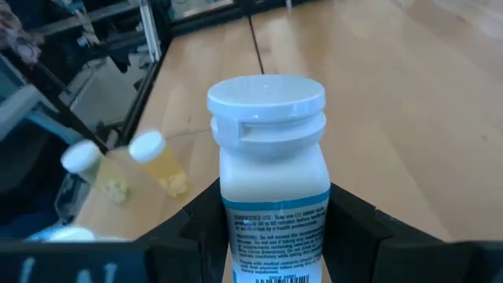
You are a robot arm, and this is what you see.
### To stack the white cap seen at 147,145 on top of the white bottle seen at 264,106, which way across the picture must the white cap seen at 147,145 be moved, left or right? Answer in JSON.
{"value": "right"}

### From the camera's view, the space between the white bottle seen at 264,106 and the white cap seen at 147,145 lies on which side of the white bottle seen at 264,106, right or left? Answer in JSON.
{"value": "left"}

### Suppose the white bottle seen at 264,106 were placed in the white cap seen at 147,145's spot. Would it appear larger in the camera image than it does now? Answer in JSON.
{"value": "no"}

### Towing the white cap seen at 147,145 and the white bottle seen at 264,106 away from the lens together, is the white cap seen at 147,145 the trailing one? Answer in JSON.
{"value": "no"}

